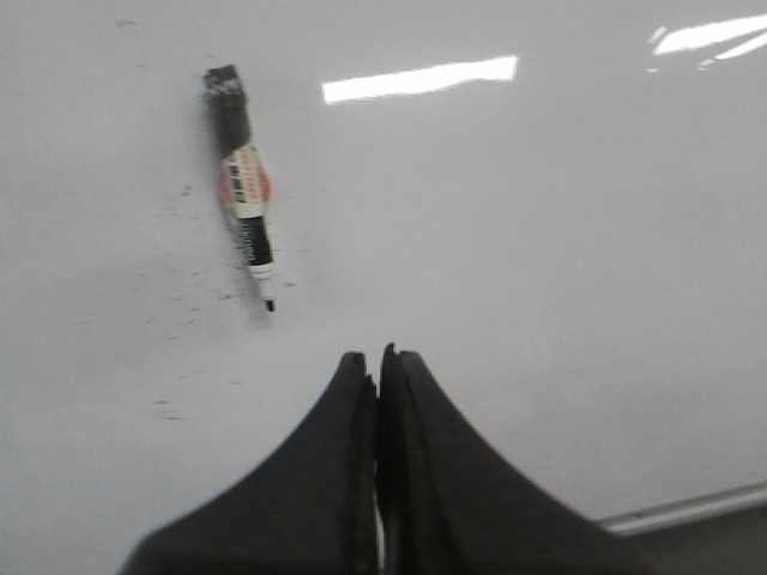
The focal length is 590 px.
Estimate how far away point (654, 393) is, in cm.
42.3
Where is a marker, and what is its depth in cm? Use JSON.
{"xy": [243, 185], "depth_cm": 32.5}
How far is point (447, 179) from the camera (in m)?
0.367
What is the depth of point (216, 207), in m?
0.351
